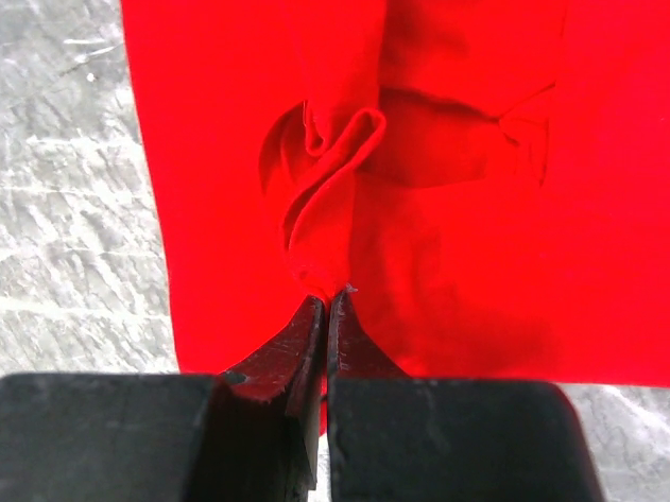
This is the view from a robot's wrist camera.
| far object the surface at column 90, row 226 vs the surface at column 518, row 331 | the surface at column 90, row 226 |
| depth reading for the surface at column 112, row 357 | 27.3 cm |
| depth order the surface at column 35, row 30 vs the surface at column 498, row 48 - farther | the surface at column 35, row 30 |
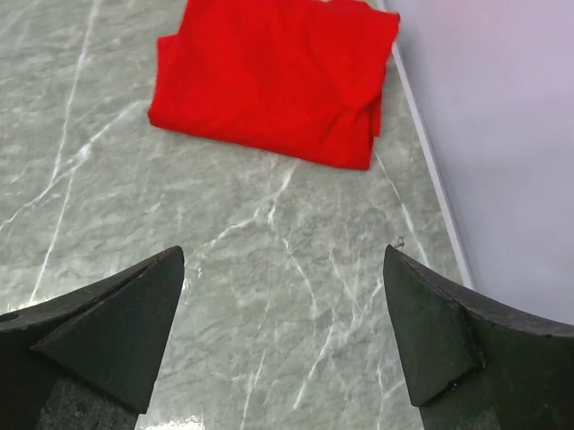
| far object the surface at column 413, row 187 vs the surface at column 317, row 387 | the surface at column 413, row 187 |
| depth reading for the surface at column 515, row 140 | 28.4 cm |
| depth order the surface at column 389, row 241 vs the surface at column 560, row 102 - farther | the surface at column 389, row 241 |
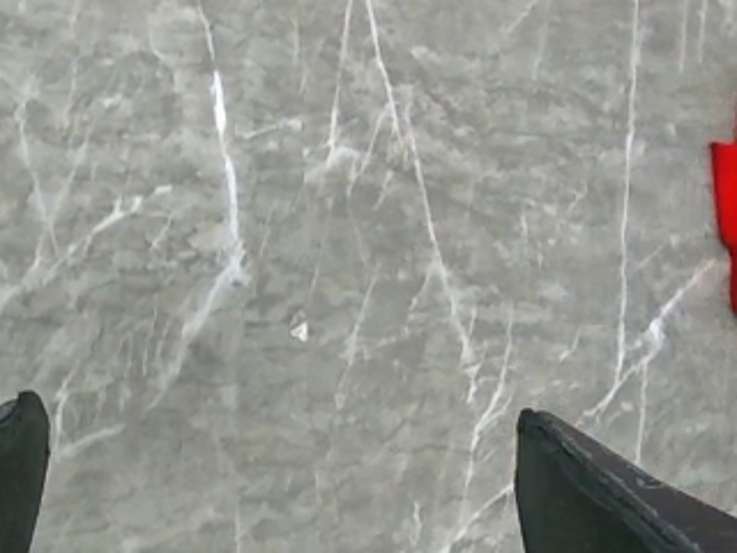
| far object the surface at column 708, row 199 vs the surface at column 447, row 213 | the surface at column 708, row 199 |
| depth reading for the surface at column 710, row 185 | 60.1 cm |
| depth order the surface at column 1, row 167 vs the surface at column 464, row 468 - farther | the surface at column 464, row 468 |
